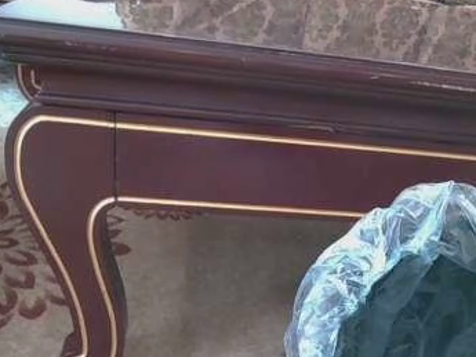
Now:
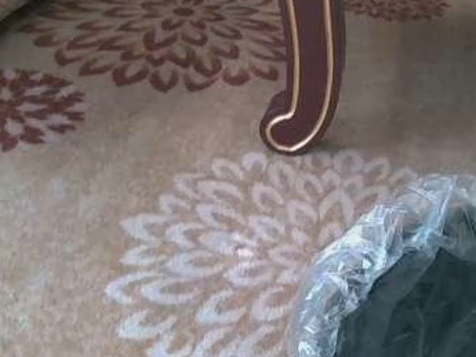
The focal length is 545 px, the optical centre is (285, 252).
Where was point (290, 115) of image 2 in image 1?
[83, 356]
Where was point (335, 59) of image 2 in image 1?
[115, 308]
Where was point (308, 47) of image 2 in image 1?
[88, 303]
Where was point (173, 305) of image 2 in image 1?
out of view
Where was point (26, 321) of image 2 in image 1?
out of view
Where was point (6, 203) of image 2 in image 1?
out of view
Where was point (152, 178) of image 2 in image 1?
out of view
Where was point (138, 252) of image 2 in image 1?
out of view
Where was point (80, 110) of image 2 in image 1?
out of view
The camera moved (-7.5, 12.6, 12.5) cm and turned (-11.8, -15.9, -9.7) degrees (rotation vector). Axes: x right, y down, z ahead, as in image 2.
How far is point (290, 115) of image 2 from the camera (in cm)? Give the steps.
Same point in image 1: (83, 356)
Lens distortion: small
With the camera's turn undone = (83, 356) rotated by (11.8, 15.9, 9.7) degrees = (240, 219)
Disparity in y = 219 - 115 = 104 px
Pixels from centre = 219 - 252 = -33 px
Depth = (focal length × move down - pixels from centre × move ahead) / disparity = (545 × 12.6 - (-33) × 12.5) / 104 = (6867 - (-412.5)) / 104 = 7279.5 / 104 = 70.0 cm
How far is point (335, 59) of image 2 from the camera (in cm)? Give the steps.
Same point in image 1: (115, 308)
Lens distortion: small
With the camera's turn undone = (115, 308) rotated by (11.8, 15.9, 9.7) degrees = (274, 179)
Disparity in y = 179 - 59 = 120 px
Pixels from centre = 179 - 252 = -73 px
Depth = (focal length × move down - pixels from centre × move ahead) / disparity = (545 × 12.6 - (-73) × 12.5) / 120 = (6867 - (-912.5)) / 120 = 7779.5 / 120 = 64.8 cm
